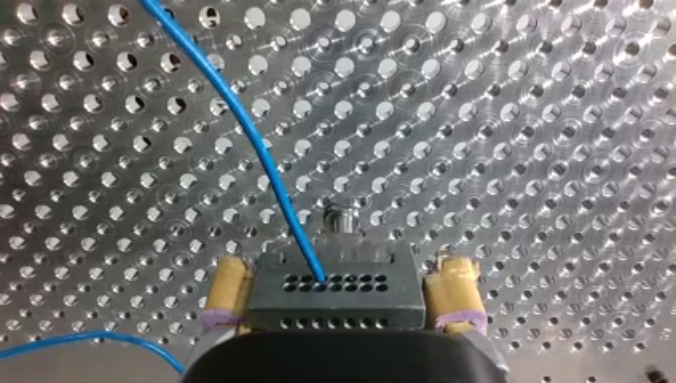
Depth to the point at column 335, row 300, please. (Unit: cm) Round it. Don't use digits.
Twelve centimetres
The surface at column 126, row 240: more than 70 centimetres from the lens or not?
No
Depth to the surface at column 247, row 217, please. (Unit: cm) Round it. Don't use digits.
Twenty-six centimetres
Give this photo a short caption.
Gripper above a perforated metal plate
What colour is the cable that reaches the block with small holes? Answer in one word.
Blue
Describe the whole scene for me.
A camera looks down past a dark gripper at a shiny metal plate covered in rows of holes. A grey block with small holes sits between two yellowish fingers wrapped with some purple material. A blue cable runs from the top of the view down to the block, and another stretch of blue cable lies at the lower left.
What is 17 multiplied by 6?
17 multiplied by 6 is 102.
